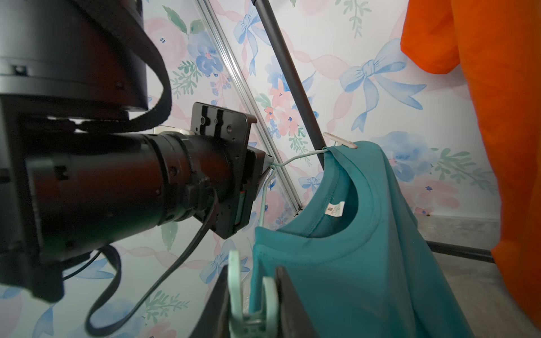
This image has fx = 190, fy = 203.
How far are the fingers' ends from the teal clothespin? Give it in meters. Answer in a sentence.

The Euclidean distance from the gripper fingertips to the teal clothespin is 0.024m.

